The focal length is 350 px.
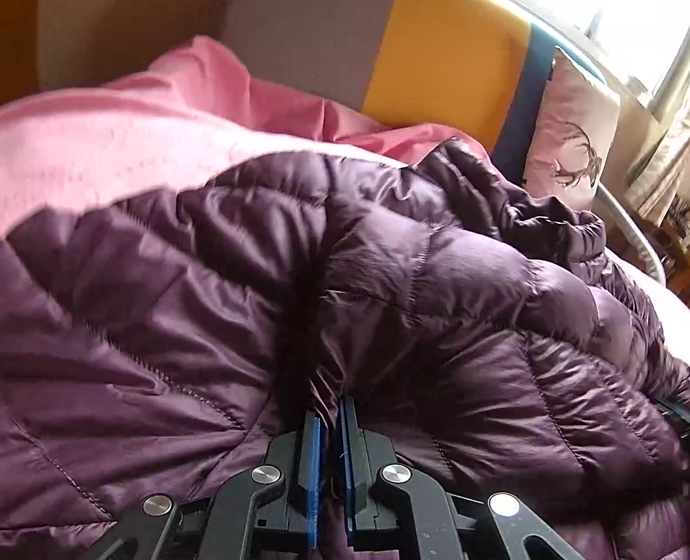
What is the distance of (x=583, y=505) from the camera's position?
0.349 feet

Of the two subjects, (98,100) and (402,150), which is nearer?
(98,100)

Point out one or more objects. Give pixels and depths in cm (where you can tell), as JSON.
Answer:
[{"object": "dark purple quilted puffer jacket", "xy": [228, 307], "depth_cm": 13.6}, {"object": "pink bedspread", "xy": [47, 161]}]

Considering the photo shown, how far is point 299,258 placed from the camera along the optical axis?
154 millimetres

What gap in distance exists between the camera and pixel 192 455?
0.327 ft

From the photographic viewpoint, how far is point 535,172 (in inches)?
32.46

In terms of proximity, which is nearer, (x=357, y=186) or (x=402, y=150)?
(x=357, y=186)

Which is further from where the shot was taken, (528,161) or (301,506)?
(528,161)

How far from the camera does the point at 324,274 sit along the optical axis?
14.5 centimetres

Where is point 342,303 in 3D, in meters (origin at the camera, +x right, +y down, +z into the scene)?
(-0.001, 0.009, 0.135)

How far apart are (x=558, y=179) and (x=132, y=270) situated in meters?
0.98

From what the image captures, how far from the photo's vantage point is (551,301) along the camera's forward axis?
0.499 feet

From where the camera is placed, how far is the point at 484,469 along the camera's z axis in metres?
0.11

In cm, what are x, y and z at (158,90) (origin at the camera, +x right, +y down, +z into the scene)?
(-26.7, -29.0, 41.1)

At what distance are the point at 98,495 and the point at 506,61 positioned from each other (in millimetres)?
1050

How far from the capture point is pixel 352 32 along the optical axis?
673 mm

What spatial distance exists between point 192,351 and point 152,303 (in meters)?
0.03

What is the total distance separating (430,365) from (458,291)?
34 mm
